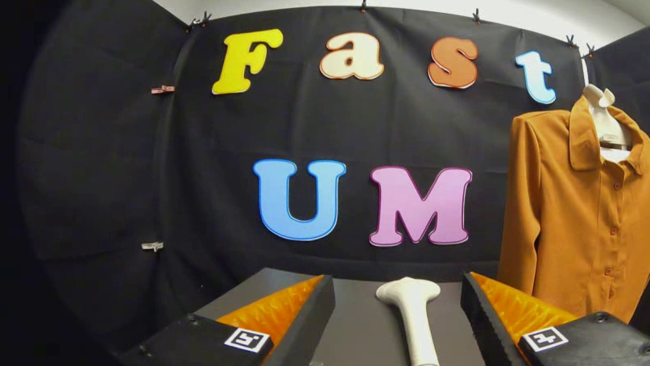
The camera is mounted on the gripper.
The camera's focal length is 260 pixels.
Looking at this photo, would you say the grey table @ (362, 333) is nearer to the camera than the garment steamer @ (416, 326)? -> No
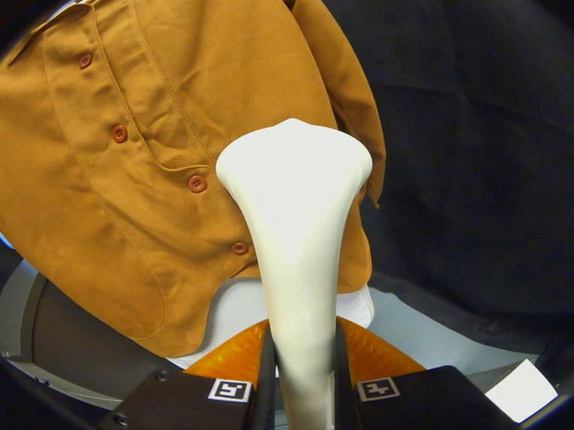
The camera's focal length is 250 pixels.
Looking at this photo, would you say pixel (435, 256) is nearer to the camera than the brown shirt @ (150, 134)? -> No
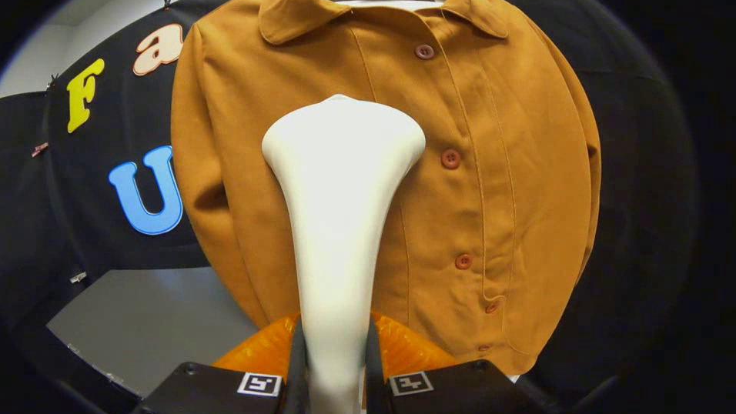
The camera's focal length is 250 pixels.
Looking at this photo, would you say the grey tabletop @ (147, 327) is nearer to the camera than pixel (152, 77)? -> Yes
